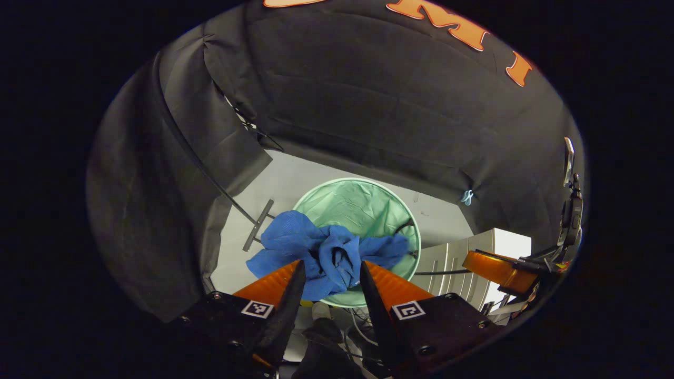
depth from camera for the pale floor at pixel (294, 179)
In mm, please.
Along the camera's viewing axis, the pale floor at pixel (294, 179) is 1013mm out.
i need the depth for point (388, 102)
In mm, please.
The distance between the lens and point (388, 102) is 566mm.
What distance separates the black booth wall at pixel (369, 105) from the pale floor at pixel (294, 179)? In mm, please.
Going straight from the black booth wall at pixel (369, 105) to the pale floor at pixel (294, 179) covers 655mm.
